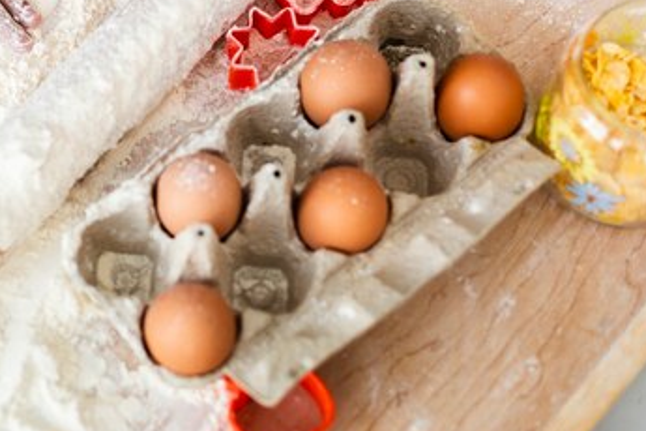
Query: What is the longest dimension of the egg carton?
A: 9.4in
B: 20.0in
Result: A
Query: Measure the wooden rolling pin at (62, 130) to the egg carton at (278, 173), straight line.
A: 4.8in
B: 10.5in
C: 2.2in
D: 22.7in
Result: A
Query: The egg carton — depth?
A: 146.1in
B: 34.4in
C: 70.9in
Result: B
